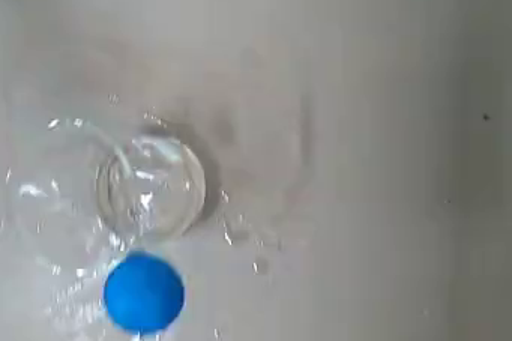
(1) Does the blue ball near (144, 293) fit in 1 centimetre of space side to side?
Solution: No.
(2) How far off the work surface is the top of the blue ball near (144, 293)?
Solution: 20.8 centimetres.
